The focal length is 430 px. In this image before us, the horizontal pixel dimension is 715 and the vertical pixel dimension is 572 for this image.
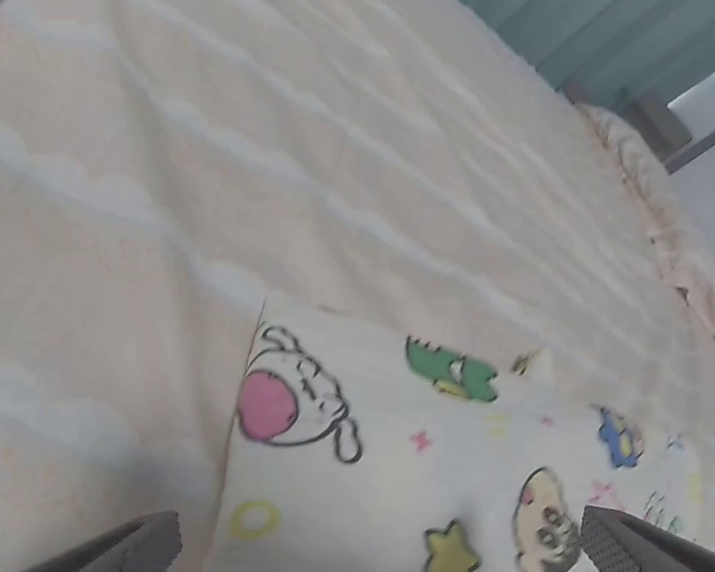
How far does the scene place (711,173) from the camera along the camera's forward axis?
1093mm

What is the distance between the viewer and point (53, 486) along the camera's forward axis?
0.308 ft

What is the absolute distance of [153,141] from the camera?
171 mm

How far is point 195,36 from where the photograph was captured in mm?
230

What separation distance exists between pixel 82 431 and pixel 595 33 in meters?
1.737

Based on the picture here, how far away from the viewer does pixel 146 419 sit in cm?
11.8

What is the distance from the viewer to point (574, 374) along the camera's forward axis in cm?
29.2

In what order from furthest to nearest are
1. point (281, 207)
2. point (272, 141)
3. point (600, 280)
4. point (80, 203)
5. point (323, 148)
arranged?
point (600, 280)
point (323, 148)
point (272, 141)
point (281, 207)
point (80, 203)

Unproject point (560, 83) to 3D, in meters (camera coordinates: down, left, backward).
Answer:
(-0.773, -0.755, -1.436)

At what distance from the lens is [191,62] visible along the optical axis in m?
0.215

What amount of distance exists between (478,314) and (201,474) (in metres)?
0.182

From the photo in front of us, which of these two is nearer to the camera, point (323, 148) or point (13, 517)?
point (13, 517)

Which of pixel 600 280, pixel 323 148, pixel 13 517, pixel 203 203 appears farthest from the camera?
pixel 600 280

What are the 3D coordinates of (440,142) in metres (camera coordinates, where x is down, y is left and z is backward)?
(-0.122, -0.069, -0.348)

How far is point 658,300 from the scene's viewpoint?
1.946ft

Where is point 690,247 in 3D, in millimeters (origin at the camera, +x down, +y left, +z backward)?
(-89, -685, -737)

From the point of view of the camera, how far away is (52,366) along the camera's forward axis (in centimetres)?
10.9

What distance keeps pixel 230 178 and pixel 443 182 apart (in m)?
0.175

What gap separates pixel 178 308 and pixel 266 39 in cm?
22.3

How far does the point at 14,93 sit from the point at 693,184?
160.0 centimetres

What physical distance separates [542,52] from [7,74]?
161.5cm

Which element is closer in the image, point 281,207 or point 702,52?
point 281,207

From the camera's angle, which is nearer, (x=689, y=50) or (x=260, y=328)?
(x=260, y=328)
